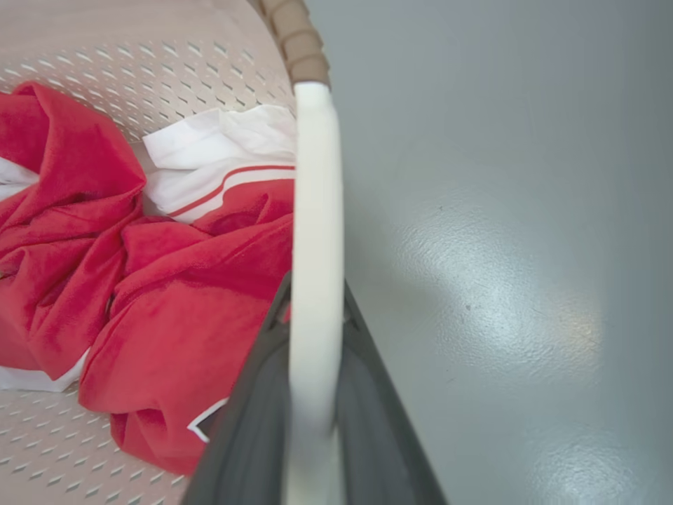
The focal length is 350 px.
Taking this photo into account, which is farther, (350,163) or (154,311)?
(350,163)

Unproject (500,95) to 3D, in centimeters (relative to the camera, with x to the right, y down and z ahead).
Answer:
(9.6, -9.3, 21.2)

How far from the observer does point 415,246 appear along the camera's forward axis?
0.723 ft

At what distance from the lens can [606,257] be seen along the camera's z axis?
0.20m

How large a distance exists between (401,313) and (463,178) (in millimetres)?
90

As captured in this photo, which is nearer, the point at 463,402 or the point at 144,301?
the point at 144,301

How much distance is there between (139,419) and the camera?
166 mm

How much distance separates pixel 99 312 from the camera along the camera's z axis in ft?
0.65

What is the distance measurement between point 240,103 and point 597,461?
0.934 feet

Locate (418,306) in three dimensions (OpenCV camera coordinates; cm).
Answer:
(5.1, 3.3, 22.1)

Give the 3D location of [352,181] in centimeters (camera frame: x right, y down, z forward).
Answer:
(1.0, -4.6, 22.6)

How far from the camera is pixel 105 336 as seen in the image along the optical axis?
18.8 centimetres

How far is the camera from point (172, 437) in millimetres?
154

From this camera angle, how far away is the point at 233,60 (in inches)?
6.12

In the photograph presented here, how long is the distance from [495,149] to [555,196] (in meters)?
0.04

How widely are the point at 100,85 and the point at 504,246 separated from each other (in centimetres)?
24.7

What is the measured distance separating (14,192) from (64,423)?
146 mm

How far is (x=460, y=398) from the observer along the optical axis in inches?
8.66

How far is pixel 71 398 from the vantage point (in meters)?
0.21

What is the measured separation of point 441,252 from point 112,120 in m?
0.22
